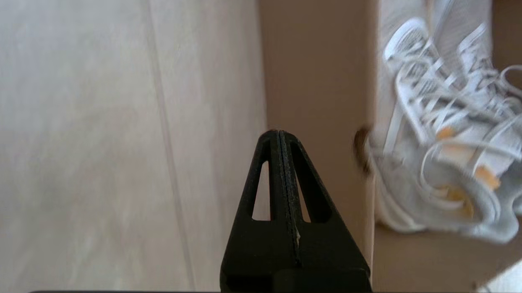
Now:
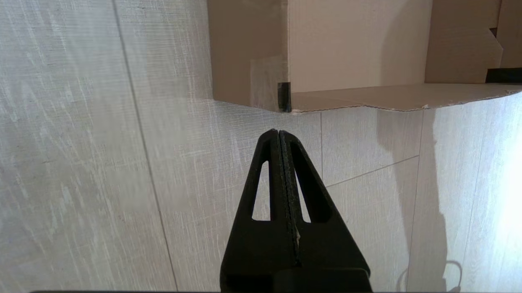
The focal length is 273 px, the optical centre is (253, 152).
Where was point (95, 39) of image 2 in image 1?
[130, 73]
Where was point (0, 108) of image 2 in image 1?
[29, 147]
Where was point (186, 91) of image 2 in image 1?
[220, 125]
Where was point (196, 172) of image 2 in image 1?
[226, 210]
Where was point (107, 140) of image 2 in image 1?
[136, 178]
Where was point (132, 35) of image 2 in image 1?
[168, 68]
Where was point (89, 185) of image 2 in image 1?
[115, 226]
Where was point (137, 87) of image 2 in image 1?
[170, 122]
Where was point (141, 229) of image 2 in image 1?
[167, 272]
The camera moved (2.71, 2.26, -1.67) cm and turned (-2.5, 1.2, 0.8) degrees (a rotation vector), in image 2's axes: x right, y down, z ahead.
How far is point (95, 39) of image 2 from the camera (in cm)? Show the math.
Same point in image 1: (130, 73)
Lens distortion: small
Without the rotation = (130, 73) rotated by (2.5, -1.2, -0.8) degrees = (120, 61)
Parallax in x = 120 − 95 = 25 px
Pixels from centre = 120 − 253 = -133 px
Depth = (focal length × move right − pixels from centre × move ahead) ÷ parallax = (273 × 2.71 − (-133) × (-1.67)) ÷ 25 = (739.83 − 222.11) ÷ 25 = 517.72 ÷ 25 = 20.7 cm
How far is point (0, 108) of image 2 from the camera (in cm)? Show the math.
Same point in image 1: (29, 147)
Lens distortion: small
Without the rotation = (29, 147) rotated by (2.5, -1.2, -0.8) degrees = (19, 138)
Parallax in y = 138 − 108 = 30 px
Pixels from centre = 138 − 152 = -14 px
Depth = (focal length × move down − pixels from centre × move ahead) ÷ parallax = (273 × 2.26 − (-14) × (-1.67)) ÷ 30 = (616.98 − 23.38) ÷ 30 = 593.6 ÷ 30 = 19.8 cm
